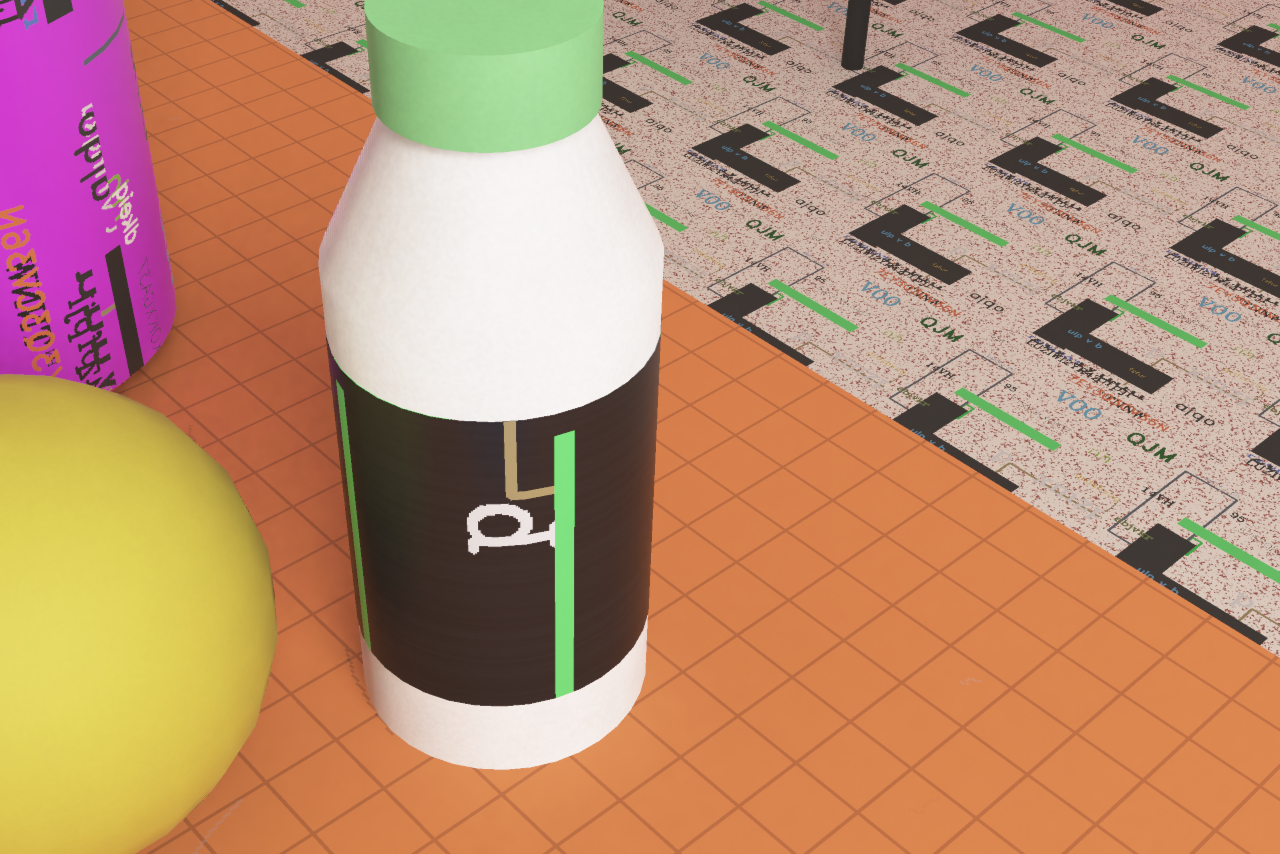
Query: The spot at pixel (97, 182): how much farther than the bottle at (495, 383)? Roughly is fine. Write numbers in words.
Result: Nine centimetres.
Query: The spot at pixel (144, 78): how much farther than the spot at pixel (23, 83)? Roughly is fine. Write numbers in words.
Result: Sixteen centimetres.
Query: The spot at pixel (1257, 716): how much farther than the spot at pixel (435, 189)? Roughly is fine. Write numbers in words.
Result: Seven centimetres.
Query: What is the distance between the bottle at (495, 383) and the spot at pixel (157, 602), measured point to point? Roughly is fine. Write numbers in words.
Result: Five centimetres.
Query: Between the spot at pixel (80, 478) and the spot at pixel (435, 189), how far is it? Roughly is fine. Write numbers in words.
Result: Six centimetres.
